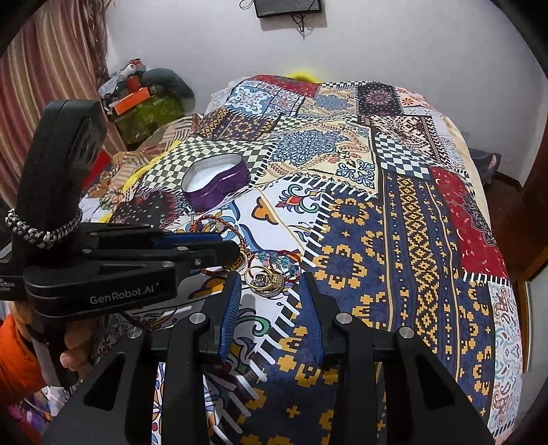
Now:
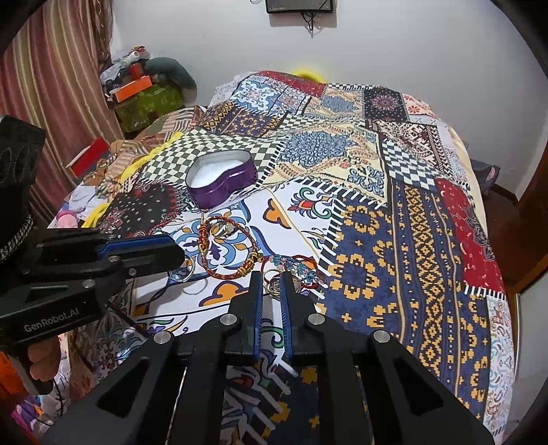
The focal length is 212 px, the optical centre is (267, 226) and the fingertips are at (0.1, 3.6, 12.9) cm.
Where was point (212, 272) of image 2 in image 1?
[202, 269]
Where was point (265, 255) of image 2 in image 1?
[252, 250]
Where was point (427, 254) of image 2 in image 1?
[421, 242]
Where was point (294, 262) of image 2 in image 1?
[278, 256]
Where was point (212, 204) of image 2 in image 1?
[207, 206]
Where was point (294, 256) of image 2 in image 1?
[279, 251]
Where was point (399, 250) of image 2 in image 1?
[390, 239]
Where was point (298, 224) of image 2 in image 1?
[285, 219]
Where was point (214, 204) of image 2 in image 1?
[209, 207]
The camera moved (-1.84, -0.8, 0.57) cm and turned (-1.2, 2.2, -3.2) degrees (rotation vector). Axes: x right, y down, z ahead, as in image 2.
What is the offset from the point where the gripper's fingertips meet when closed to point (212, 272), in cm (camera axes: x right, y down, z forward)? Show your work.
Same point in image 1: (202, 269)
Lens distortion: small
Without the rotation = (202, 269) rotated by (1.2, -2.2, 3.2) degrees = (191, 261)
Parallax in x = 191 - 212 = -21 px
Pixels from centre = 191 - 267 = -76 px
Depth = (focal length * move right - pixels from centre * move ahead) / parallax = (212 * (-1.84) - (-76) * 0.57) / (-21) = (-390.08 - (-43.32)) / (-21) = -346.76 / (-21) = 16.5 cm
Right of the camera: about -4.4 cm
Down from the camera: about 3.8 cm
From the fingertips = (right, down, depth) - fingertips = (-4.4, 3.8, 16.5) - (0.1, 3.6, 12.9) = (-4.5, 0.2, 3.6) cm
Between the fingers? no
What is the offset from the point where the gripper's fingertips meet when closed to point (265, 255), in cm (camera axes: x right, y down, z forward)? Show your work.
Same point in image 1: (252, 250)
Lens distortion: small
Without the rotation = (252, 250) rotated by (1.2, -2.2, 3.2) degrees = (243, 244)
Parallax in x = 243 - 265 = -22 px
Pixels from centre = 243 - 267 = -24 px
Depth = (focal length * move right - pixels from centre * move ahead) / parallax = (212 * (-1.84) - (-24) * 0.57) / (-22) = (-390.08 - (-13.68)) / (-22) = -376.4 / (-22) = 17.1 cm
Right of the camera = (x - centre x) * depth / focal length = (265 - 267) * 17.1 / 212 = -0.2 cm
Down from the camera = (y - centre y) * depth / focal length = (255 - 226) * 17.1 / 212 = 2.3 cm
From the fingertips = (right, down, depth) - fingertips = (-0.2, 2.3, 17.1) - (0.1, 3.6, 12.9) = (-0.3, -1.3, 4.2) cm
Between the fingers? no
